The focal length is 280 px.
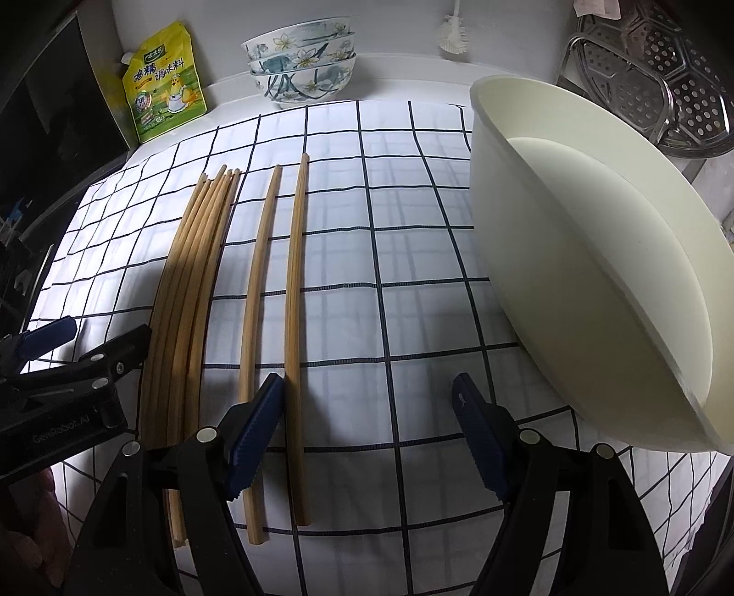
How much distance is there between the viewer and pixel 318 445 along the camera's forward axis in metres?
0.109

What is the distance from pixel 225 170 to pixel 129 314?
0.449 ft

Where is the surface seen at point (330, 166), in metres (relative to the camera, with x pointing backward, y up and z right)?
(-0.188, 0.108, -0.028)

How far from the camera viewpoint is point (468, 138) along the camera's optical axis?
204 mm

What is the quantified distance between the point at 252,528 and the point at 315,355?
88 mm

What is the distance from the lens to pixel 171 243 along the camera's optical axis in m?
0.161

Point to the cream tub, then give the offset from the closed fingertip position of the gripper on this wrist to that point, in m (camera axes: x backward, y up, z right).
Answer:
(573, 275), offset (0.064, 0.047, 0.057)

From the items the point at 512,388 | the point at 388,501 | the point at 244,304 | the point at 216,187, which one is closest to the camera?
the point at 388,501

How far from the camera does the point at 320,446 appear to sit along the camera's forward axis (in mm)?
109

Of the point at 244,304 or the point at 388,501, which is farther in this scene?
the point at 244,304

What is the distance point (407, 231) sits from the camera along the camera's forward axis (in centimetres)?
15.9

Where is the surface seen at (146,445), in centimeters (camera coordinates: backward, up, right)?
(-10.1, -6.9, -11.6)

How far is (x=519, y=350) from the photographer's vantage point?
126mm

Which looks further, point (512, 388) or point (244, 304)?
point (244, 304)

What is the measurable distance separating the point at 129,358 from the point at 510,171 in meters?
0.173

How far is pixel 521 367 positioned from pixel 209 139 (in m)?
0.314

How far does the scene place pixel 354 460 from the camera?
10.6cm

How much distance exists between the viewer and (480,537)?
8.8 cm
